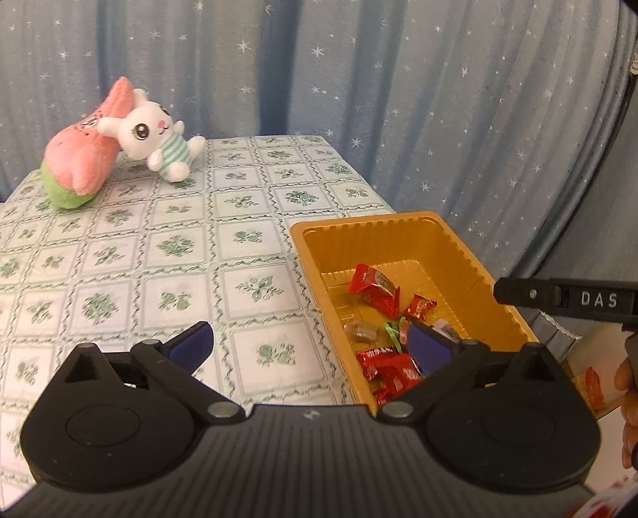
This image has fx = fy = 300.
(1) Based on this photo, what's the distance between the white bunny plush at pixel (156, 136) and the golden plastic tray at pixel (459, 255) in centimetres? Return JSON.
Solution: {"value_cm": 50.5}
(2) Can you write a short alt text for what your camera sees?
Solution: A gripper reaches toward a yellow-orange bin of wrapped snacks beside a table with plush toys, in front of a curtain.
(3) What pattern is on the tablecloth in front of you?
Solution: It has green leafy sprigs inside a grid of bordered squares on a white background.
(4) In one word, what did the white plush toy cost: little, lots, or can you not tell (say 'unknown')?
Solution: Unknown
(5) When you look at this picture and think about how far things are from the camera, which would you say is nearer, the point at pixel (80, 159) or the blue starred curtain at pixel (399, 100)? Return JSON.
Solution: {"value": "point at pixel (80, 159)"}
